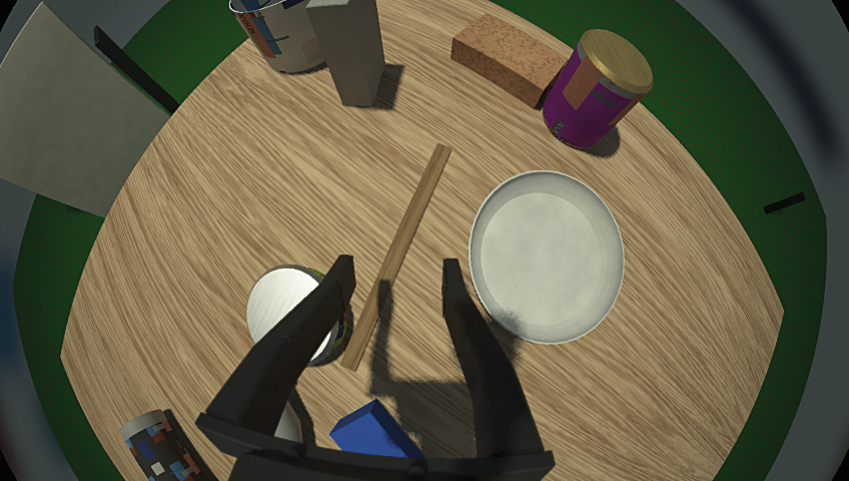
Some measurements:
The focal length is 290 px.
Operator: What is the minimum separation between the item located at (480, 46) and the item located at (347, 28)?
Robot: approx. 0.074 m
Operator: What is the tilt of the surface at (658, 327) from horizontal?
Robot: approx. 0°
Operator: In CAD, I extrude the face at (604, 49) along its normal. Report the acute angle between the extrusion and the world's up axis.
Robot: approx. 0°
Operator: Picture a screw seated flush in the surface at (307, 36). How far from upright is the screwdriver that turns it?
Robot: approx. 87°
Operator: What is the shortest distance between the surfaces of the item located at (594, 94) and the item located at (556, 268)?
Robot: approx. 0.051 m
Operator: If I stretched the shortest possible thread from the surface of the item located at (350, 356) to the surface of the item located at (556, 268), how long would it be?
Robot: approx. 0.046 m
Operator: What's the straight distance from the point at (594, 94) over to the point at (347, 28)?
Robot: approx. 0.201 m
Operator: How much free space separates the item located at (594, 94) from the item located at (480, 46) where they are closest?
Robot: approx. 0.004 m
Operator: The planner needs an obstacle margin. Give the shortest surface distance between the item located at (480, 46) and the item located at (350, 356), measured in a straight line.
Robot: approx. 0.100 m
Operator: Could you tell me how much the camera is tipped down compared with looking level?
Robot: approx. 79°
